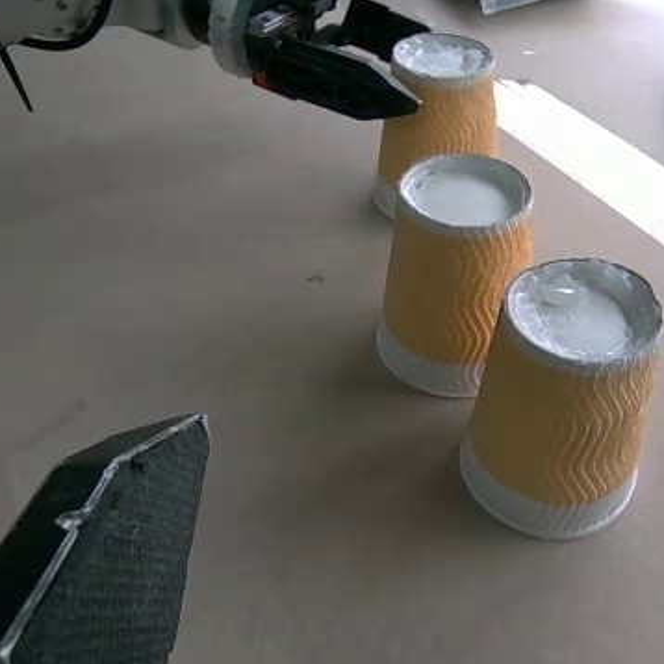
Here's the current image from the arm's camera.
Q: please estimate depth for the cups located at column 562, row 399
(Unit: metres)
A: 0.240 m.
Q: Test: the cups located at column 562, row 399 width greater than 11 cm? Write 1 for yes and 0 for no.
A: 0
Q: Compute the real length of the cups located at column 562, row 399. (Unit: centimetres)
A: 10.4 cm.
